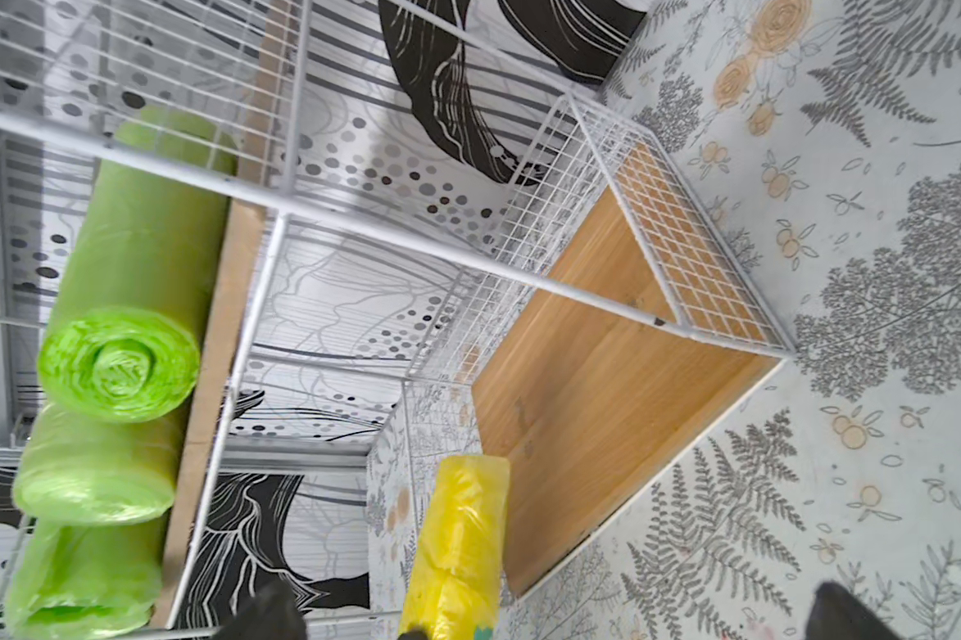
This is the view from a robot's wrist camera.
From the camera's view, to sweep the yellow roll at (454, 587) away from the gripper, do you sweep to the right?
=> No.
If you had to nudge the yellow roll out of the gripper's reach, which direction, right or left, in the camera frame would you nudge it?
=> Left.
